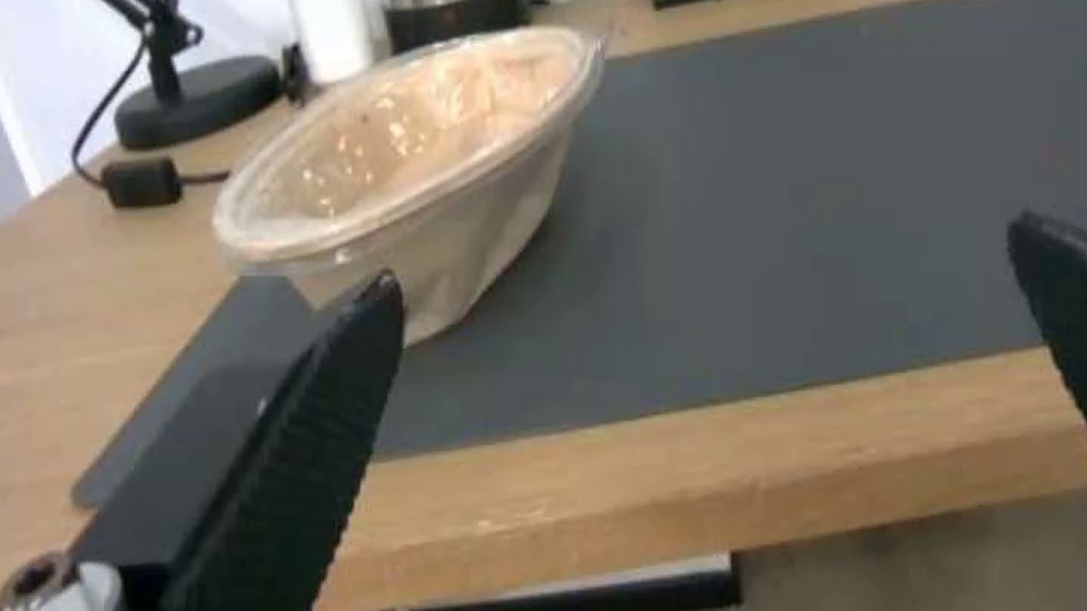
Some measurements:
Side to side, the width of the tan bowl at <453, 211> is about 12.6 cm.
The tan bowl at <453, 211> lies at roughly 28.4 cm from the camera.
